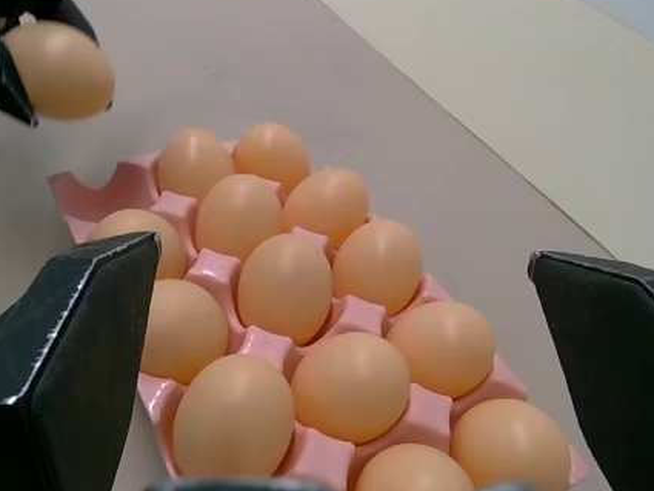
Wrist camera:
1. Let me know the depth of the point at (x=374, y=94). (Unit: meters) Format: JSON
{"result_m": 0.469}
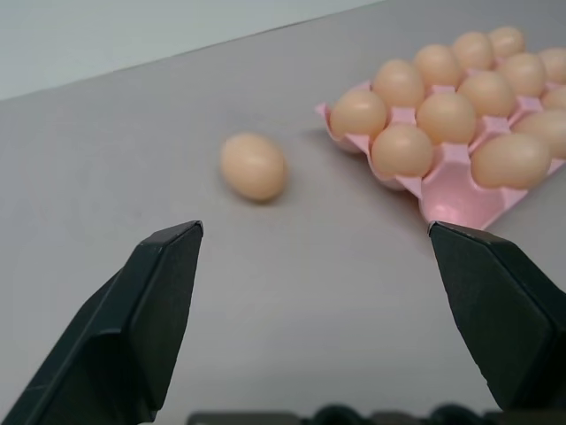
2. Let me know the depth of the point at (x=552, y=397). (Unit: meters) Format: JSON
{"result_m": 0.061}
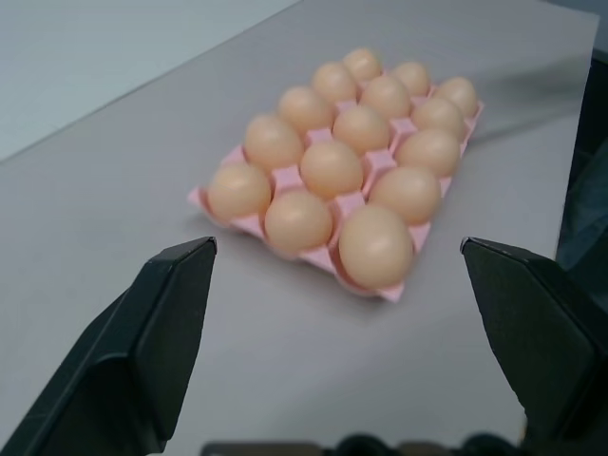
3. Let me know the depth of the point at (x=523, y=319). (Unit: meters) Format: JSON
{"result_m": 0.076}
